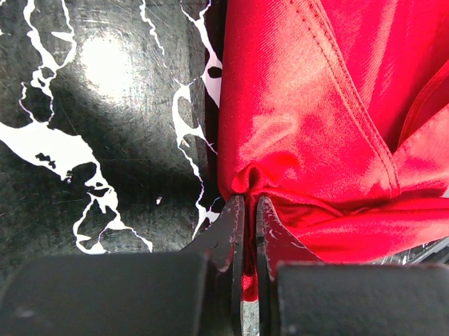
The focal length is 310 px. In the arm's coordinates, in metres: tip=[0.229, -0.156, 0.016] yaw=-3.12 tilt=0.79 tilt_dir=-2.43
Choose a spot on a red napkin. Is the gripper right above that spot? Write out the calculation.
Red napkin: at (360, 72)
Going straight down, the gripper lands at: (253, 203)
Error right in the picture ≈ 0.080 m
Error up in the picture ≈ 0.055 m
Picture right, in the arm's axes = (cos(yaw), sin(yaw)) = (cos(-3.12), sin(-3.12)) = (-1.000, -0.022)
Picture up, in the arm's axes = (-sin(yaw), cos(yaw)) = (0.022, -1.000)
Move = error right * picture right + error up * picture up = 0.080 * (-1.000, -0.022) + 0.055 * (0.022, -1.000) = (-0.079, -0.057) m
New position = tip + move = (0.229, -0.156) + (-0.079, -0.057) = (0.150, -0.213) m
Length of the move = sqrt((-0.079)^2 + (-0.057)^2) = 0.097 m
Lined up (within 0.02 m)? 0.097 >= 0.02, so no
